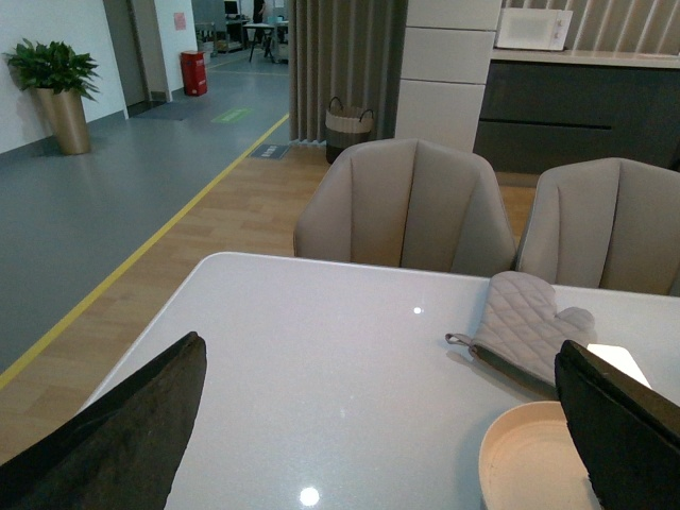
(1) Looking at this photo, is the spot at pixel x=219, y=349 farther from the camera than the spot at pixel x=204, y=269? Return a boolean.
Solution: false
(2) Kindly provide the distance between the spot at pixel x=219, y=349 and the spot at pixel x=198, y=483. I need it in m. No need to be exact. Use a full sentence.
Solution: The spot at pixel x=198, y=483 lies at a distance from the spot at pixel x=219, y=349 of about 0.20 m.
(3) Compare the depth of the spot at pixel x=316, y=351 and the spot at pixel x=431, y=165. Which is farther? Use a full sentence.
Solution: Of the pair the spot at pixel x=316, y=351 and the spot at pixel x=431, y=165, the one farther out is the spot at pixel x=431, y=165.
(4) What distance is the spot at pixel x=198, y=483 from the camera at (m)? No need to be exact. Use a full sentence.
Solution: The spot at pixel x=198, y=483 sits 0.42 m from the camera.
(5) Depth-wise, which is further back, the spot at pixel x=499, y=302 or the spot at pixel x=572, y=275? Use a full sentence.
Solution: Given the spot at pixel x=499, y=302 and the spot at pixel x=572, y=275, the farther one from the lens is the spot at pixel x=572, y=275.
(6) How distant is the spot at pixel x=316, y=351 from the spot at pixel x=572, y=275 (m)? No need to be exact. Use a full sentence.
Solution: Measured point to point, the spot at pixel x=572, y=275 and the spot at pixel x=316, y=351 are 0.59 m apart.
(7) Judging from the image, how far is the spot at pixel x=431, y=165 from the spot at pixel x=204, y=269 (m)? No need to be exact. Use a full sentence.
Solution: The vector from the spot at pixel x=431, y=165 to the spot at pixel x=204, y=269 has a length of 0.49 m.
